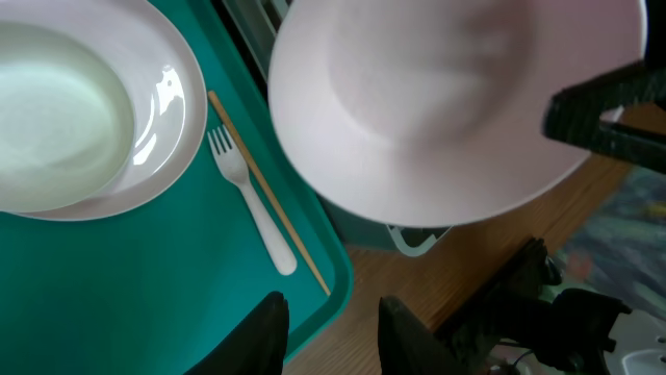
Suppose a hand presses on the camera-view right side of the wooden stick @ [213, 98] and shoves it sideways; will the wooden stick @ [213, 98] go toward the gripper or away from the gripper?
Away from the gripper

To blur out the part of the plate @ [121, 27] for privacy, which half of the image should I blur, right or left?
Left

